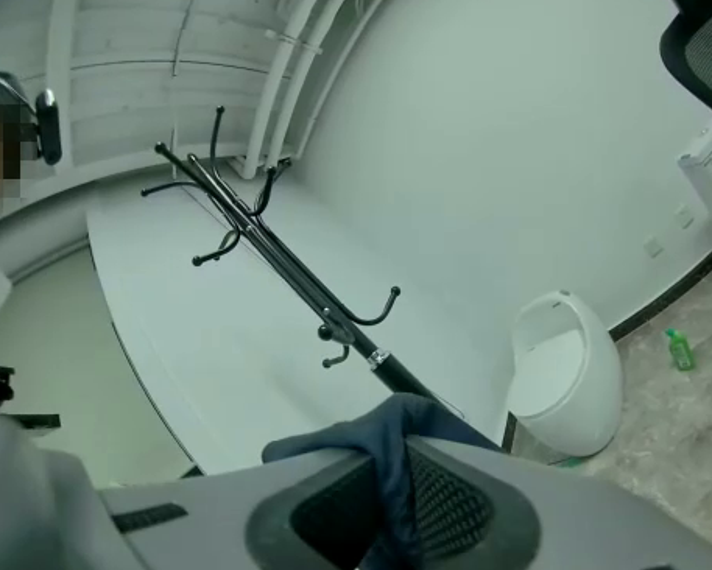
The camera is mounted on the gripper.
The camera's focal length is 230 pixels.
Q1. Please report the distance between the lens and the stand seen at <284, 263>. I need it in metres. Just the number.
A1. 0.476

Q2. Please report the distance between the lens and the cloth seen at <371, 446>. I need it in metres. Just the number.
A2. 0.086

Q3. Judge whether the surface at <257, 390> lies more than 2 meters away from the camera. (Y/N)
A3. N.

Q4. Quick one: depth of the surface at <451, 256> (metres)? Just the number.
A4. 1.428

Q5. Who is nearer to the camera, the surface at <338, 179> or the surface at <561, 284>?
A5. surface at <561, 284>

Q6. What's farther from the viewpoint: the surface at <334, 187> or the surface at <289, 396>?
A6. surface at <334, 187>

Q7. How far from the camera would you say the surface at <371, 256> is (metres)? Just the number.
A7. 1.675

